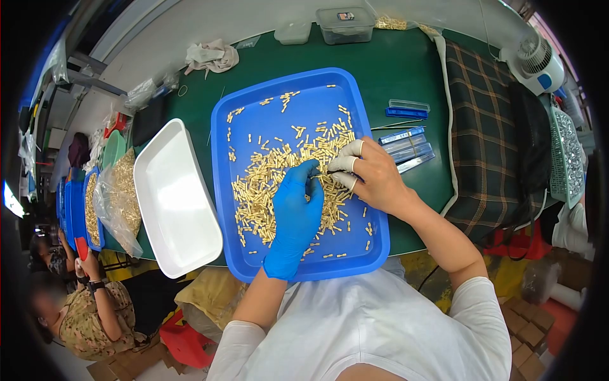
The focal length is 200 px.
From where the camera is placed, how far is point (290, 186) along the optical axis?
241mm

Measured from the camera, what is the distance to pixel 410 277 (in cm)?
106.9

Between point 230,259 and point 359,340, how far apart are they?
10.68 inches

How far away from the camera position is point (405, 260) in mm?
1055

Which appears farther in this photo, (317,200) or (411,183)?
(411,183)

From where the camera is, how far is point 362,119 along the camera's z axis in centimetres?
30.9

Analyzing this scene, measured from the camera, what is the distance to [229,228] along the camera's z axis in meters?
0.353

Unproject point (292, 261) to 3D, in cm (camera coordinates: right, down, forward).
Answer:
(-1.6, 8.7, 25.9)

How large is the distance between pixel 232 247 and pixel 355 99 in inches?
14.20

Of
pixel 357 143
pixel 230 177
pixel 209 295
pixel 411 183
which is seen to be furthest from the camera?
pixel 209 295

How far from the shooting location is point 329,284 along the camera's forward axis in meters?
0.294

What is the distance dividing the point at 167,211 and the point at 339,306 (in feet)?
1.627

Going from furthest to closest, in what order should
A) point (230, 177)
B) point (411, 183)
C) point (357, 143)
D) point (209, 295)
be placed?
1. point (209, 295)
2. point (230, 177)
3. point (411, 183)
4. point (357, 143)

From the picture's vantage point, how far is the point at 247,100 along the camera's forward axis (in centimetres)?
36.9

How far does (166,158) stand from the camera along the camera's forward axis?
468 mm

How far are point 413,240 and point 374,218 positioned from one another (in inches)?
3.86

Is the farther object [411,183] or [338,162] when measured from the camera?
[411,183]

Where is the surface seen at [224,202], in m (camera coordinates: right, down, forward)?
(-0.154, 0.010, 0.356)

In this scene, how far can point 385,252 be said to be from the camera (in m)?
0.298

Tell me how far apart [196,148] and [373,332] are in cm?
48.7

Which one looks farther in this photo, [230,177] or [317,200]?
[230,177]

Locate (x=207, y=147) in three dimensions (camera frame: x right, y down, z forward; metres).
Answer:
(-0.216, -0.113, 0.391)

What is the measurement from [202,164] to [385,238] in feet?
1.329
